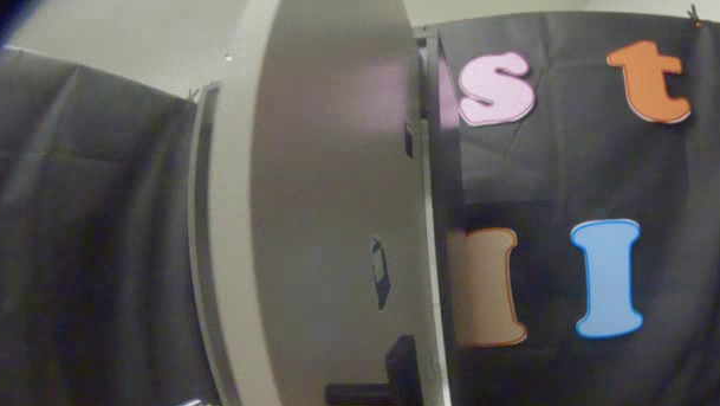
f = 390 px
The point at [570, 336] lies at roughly 26.8 in from the camera.
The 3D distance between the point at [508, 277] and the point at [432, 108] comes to 19.2 in.
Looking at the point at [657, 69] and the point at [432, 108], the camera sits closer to the point at [432, 108].
